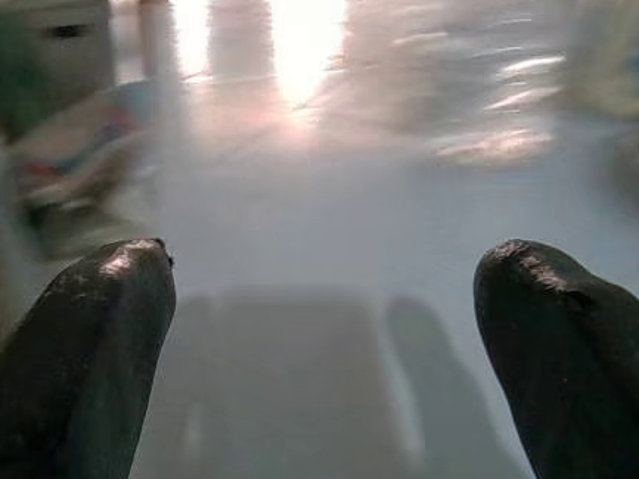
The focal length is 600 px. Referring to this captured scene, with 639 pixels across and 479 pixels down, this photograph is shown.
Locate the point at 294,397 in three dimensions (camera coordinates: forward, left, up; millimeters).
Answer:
(153, 6, -41)

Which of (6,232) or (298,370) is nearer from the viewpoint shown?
(298,370)

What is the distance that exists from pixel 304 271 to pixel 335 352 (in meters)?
0.041

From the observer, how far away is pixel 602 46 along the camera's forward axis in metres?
0.289

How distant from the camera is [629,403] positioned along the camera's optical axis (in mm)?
62

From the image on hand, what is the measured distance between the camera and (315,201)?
0.243 m

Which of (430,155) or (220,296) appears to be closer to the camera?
(220,296)

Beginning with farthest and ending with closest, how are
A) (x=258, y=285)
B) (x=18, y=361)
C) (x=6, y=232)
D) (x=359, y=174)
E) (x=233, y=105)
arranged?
(x=6, y=232)
(x=233, y=105)
(x=359, y=174)
(x=258, y=285)
(x=18, y=361)

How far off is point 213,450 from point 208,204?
12.5cm

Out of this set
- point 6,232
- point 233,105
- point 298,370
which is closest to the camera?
point 298,370

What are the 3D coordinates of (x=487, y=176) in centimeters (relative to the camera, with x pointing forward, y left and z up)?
(25.5, -7.1, 2.7)

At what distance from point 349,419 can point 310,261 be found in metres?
0.070

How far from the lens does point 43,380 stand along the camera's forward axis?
0.197 feet

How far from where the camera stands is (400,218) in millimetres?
228

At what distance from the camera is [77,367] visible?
0.062 meters

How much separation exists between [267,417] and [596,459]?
3.67 inches

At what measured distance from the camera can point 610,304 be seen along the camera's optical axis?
0.238 feet

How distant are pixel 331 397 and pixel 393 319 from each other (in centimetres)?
3.6

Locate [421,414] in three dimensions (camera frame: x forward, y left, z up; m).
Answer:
(0.147, -0.025, -0.043)

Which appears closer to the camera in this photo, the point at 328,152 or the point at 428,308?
the point at 428,308

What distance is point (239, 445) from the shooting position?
14.1cm

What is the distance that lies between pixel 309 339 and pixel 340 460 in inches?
1.64

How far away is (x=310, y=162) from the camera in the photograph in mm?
274
